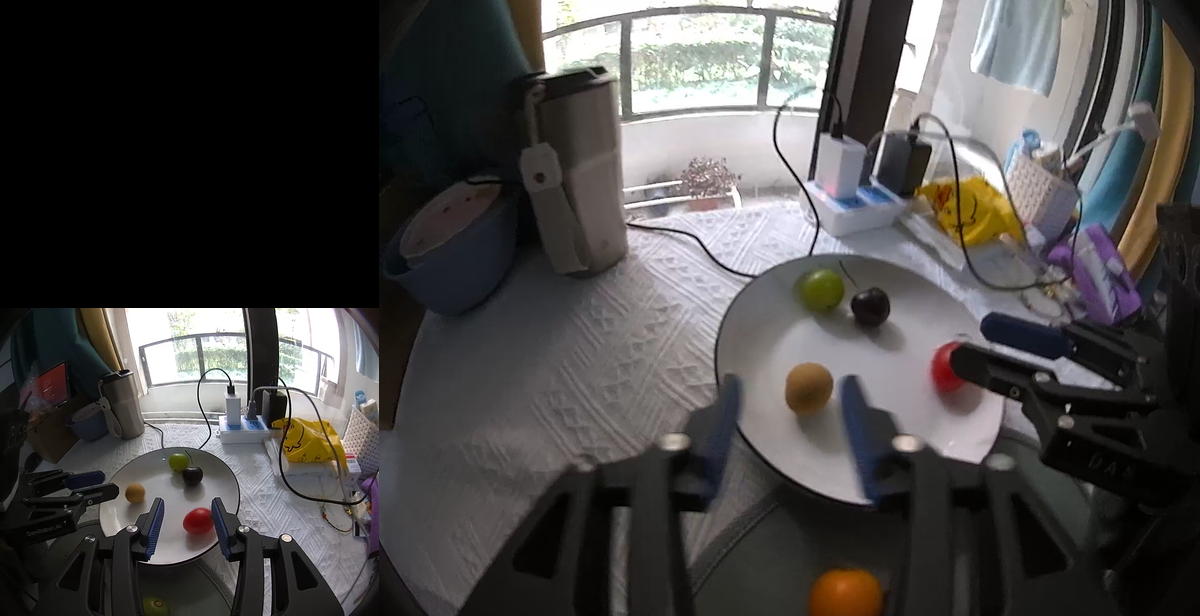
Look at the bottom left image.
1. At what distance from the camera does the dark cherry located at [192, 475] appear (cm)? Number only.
18.7
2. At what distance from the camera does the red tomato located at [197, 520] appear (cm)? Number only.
13.1
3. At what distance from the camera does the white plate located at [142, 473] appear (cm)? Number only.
22.1
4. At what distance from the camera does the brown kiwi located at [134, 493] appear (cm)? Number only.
17.8
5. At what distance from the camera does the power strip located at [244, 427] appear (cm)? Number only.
25.4
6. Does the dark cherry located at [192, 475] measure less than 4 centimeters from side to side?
yes
